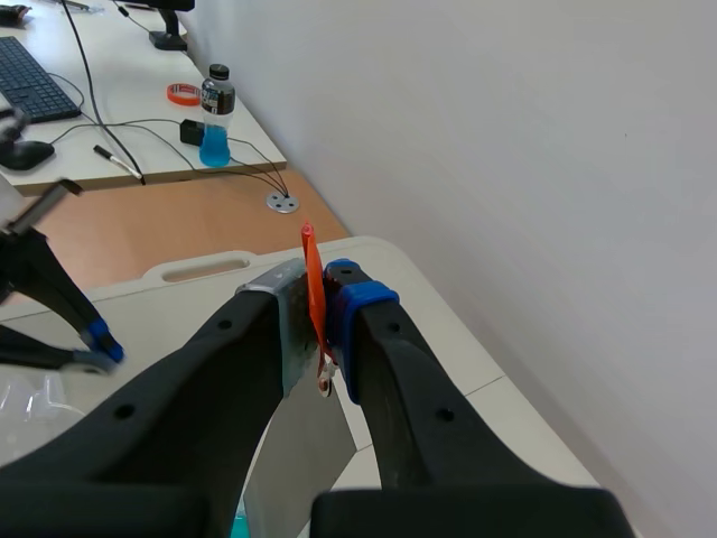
1. From the camera, how far is the surface at x=411, y=381? Round it. Reply in plain English.
Looking through the camera, the surface at x=411, y=381 is about 7 centimeters away.
2. Which is closest to the camera between the surface at x=123, y=24 and the keyboard at x=34, y=79? Reply in plain English.
From the camera's viewpoint, the closer of the surface at x=123, y=24 and the keyboard at x=34, y=79 is the keyboard at x=34, y=79.
3. Which sits closer to the camera, the surface at x=318, y=101 or the surface at x=71, y=390, in this frame? Reply in plain English.
Of the surface at x=318, y=101 and the surface at x=71, y=390, the camera is closer to the surface at x=71, y=390.
4. Work out how far the surface at x=381, y=278 is from the camera's viewpoint. Round it. Reply in plain English.
The camera is separated from the surface at x=381, y=278 by 59 centimeters.
5. If you measured from the camera, would the surface at x=629, y=38 or the surface at x=543, y=415 be closer? Reply in plain English.
Comparing the surface at x=629, y=38 and the surface at x=543, y=415, the smaller distance from the camera belongs to the surface at x=629, y=38.
6. How far apart, point to point, are the surface at x=629, y=38 and the keyboard at x=34, y=79? Round it. Reply in plain English.
As the crow flies, the surface at x=629, y=38 to the keyboard at x=34, y=79 is 120 centimeters.
